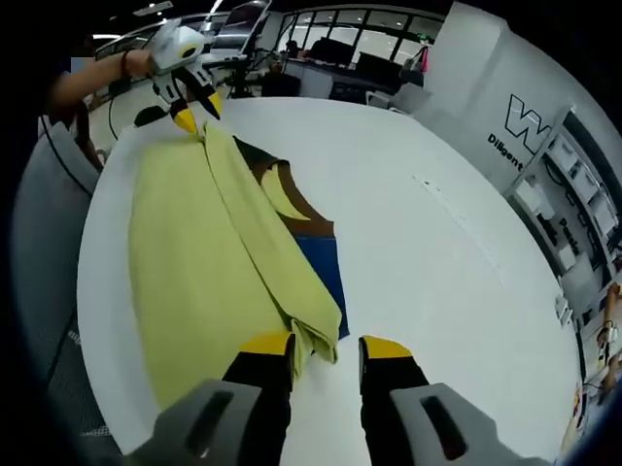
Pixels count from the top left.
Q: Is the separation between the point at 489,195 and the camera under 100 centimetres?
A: Yes.
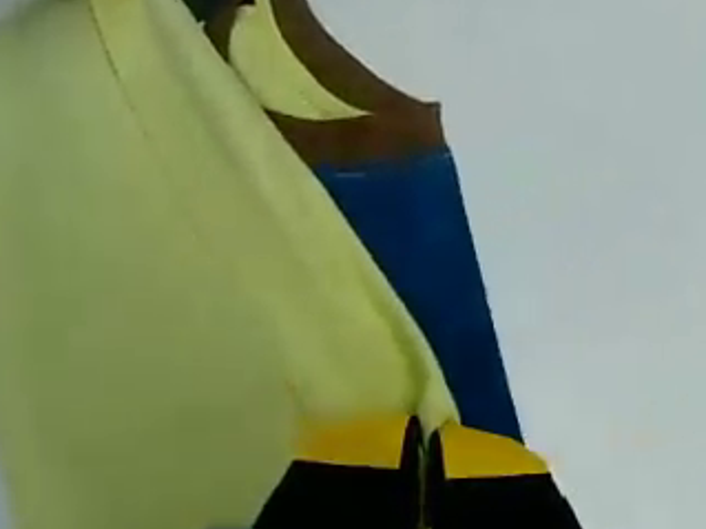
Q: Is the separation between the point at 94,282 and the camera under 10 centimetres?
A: No.
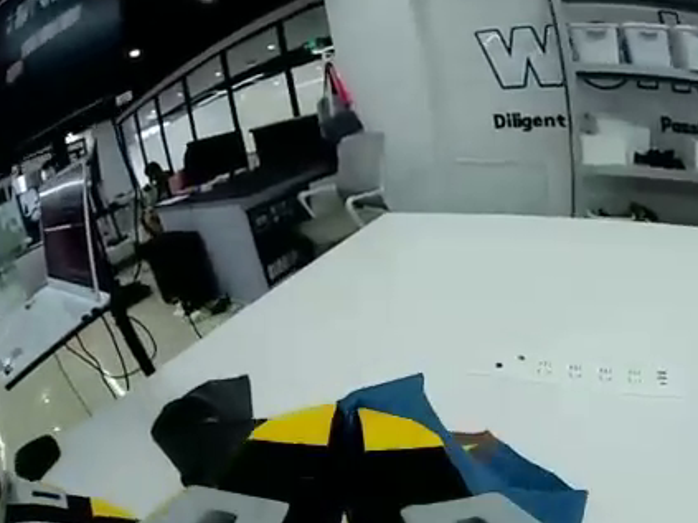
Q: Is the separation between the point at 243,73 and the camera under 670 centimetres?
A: Yes.
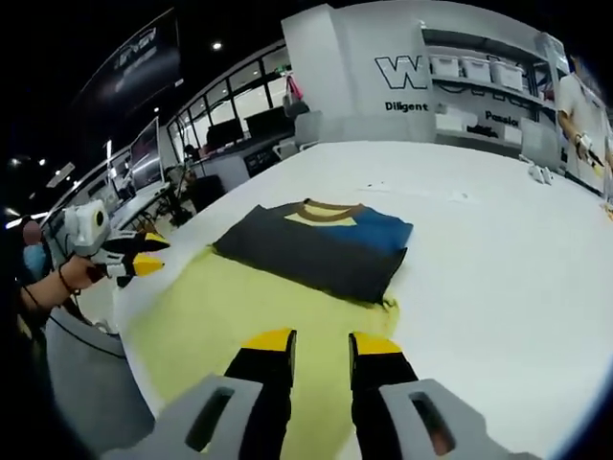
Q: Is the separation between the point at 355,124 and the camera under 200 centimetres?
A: Yes.
